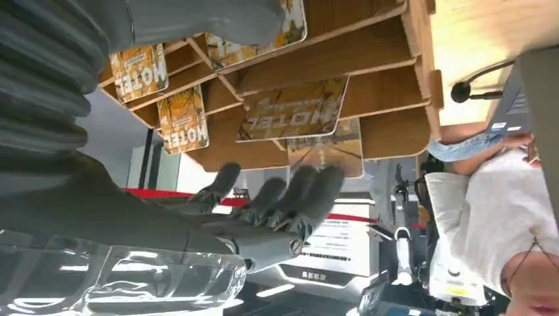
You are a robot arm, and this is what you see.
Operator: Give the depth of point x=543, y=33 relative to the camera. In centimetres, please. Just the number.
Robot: 27
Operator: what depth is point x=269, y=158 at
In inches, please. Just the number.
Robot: 9
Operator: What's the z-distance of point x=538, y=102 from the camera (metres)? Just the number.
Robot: 0.26
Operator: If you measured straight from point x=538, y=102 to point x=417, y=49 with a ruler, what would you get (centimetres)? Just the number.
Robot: 23
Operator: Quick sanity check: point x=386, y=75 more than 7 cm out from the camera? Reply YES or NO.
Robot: YES
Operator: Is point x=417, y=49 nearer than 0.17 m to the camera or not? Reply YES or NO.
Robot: YES
